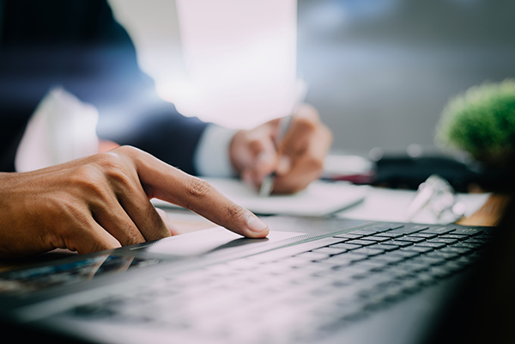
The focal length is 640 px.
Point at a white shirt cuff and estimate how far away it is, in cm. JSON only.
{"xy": [215, 152], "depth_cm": 77.6}
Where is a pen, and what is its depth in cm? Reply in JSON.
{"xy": [282, 134], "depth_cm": 70.1}
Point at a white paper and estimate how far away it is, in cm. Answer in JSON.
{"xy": [291, 202], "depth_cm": 59.3}
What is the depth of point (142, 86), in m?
0.880
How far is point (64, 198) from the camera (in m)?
0.429
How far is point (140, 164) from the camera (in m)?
0.453
